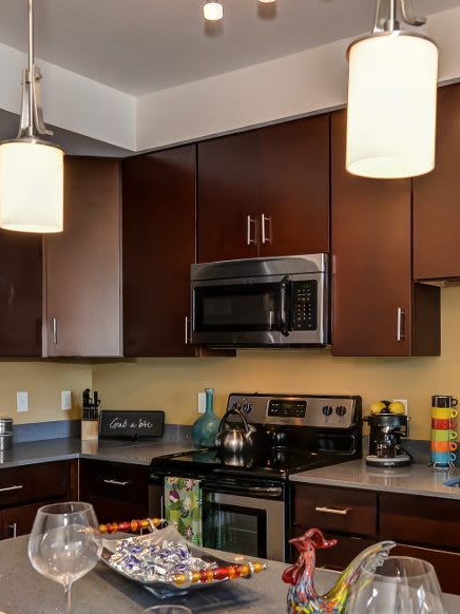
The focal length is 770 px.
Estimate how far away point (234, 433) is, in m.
3.482
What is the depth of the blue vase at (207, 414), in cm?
388.1
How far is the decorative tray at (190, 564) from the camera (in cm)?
147.8
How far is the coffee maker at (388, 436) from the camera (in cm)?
326.0
